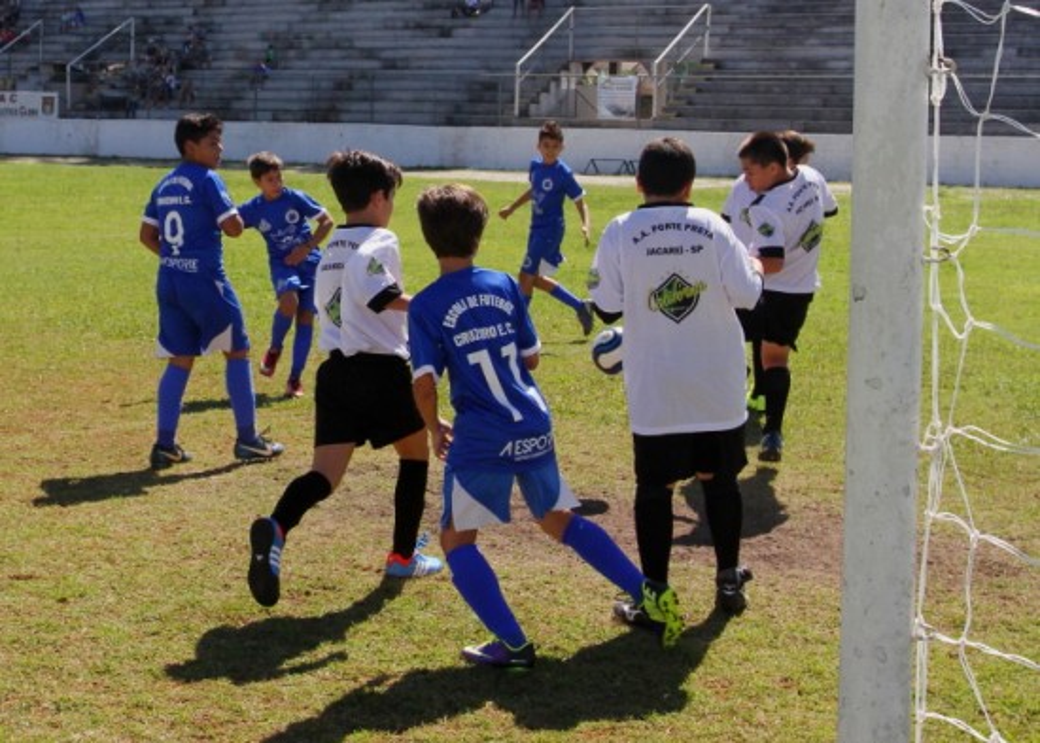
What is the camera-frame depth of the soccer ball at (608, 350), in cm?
642.6
